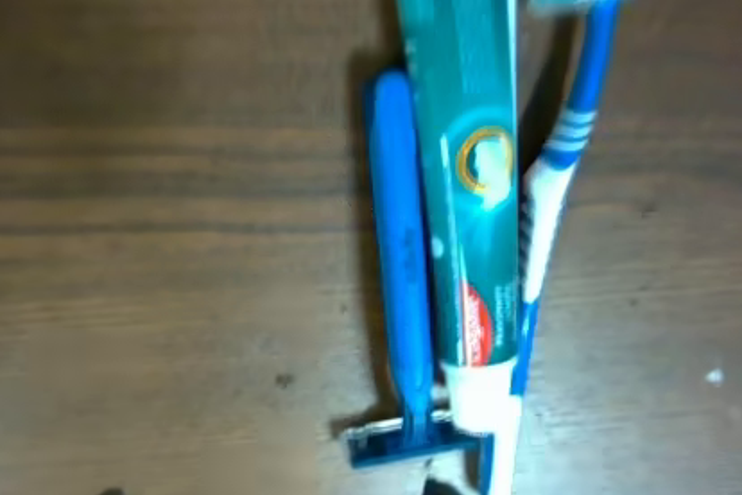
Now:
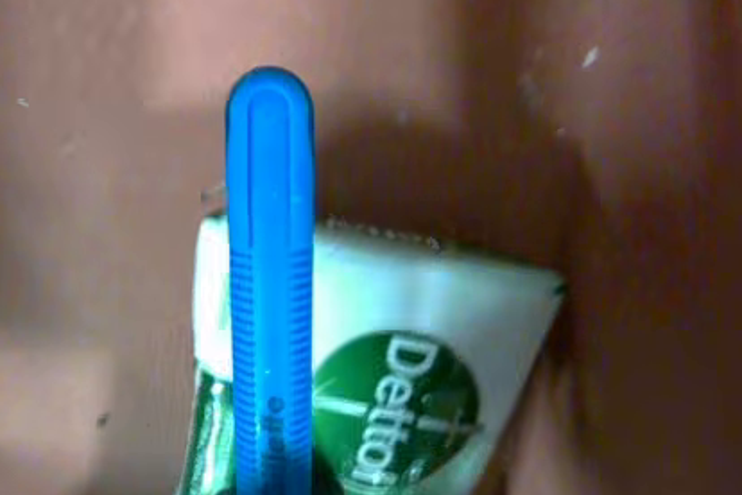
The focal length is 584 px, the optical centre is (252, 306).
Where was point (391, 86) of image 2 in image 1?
out of view
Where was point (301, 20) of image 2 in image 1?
out of view
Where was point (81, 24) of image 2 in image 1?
out of view
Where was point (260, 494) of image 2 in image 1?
moved
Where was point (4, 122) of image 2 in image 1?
out of view
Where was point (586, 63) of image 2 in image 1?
out of view
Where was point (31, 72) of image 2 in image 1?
out of view
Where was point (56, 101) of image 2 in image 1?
out of view
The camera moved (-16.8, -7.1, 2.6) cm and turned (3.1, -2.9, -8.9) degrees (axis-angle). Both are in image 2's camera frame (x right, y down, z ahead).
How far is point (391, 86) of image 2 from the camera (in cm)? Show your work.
In image 1: out of view, so can't triangulate
Estimated depth ≈ 10.5 cm
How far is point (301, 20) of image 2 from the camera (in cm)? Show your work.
In image 1: out of view, so can't triangulate
Estimated depth ≈ 10.2 cm
